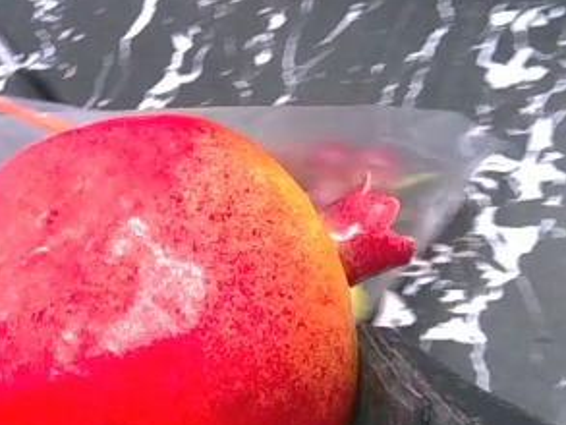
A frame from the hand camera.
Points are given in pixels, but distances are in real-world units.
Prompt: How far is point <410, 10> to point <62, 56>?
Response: ~0.231 meters

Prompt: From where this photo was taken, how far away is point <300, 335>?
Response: ~0.117 meters

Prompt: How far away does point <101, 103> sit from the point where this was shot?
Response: ~0.526 meters

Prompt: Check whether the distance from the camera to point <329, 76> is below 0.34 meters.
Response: no

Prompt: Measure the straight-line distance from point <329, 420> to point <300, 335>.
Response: ~0.015 meters

